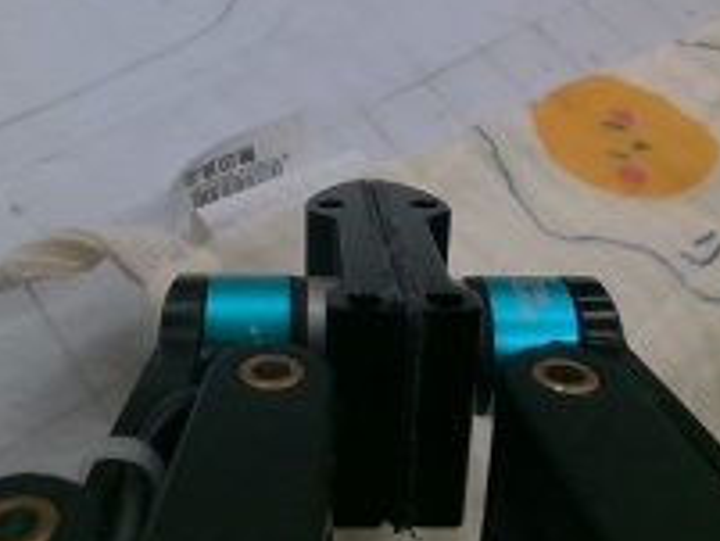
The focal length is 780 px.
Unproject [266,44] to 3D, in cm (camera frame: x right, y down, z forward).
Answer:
(-2.1, -5.1, 17.0)

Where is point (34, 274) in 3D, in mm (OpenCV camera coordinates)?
(-56, 1, 130)

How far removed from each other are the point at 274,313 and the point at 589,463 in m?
0.035

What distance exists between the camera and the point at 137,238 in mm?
130

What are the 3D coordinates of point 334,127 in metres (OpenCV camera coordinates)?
(-0.006, -0.031, 0.164)

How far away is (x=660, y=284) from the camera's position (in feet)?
0.439

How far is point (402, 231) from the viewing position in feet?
0.307

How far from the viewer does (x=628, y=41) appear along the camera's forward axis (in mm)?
205

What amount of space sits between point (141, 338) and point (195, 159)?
4.0cm

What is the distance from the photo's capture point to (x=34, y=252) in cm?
13.1

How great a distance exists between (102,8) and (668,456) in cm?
14.6

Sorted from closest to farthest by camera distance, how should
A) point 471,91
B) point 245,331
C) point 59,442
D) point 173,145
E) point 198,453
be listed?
point 198,453 → point 245,331 → point 59,442 → point 173,145 → point 471,91

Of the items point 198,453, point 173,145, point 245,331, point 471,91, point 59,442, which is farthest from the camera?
point 471,91

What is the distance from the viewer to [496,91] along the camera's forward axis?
0.183 m

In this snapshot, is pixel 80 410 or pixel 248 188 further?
pixel 248 188

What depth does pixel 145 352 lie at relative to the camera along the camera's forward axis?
129 millimetres

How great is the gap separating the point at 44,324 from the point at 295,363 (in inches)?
2.85

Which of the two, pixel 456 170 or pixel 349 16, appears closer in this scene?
pixel 456 170

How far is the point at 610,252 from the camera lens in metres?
0.137

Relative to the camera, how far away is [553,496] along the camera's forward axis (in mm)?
64

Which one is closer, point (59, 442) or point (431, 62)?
point (59, 442)

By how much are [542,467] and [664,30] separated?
0.587 feet
